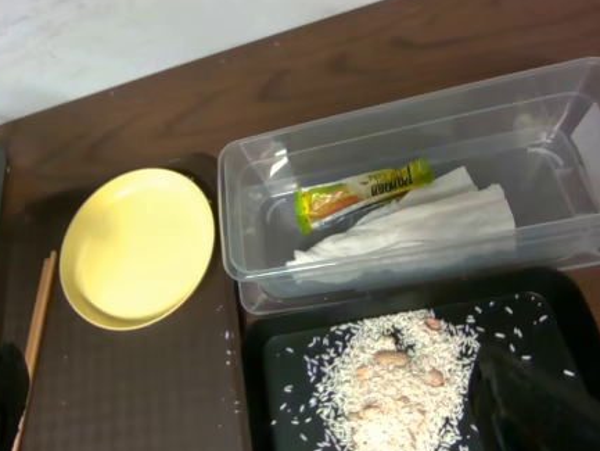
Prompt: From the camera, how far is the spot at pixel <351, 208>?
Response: About 43.8 cm.

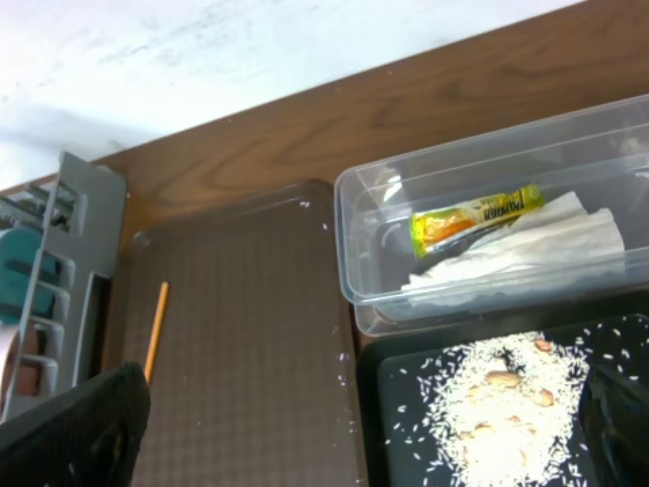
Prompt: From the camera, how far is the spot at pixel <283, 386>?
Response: About 44.6 cm.

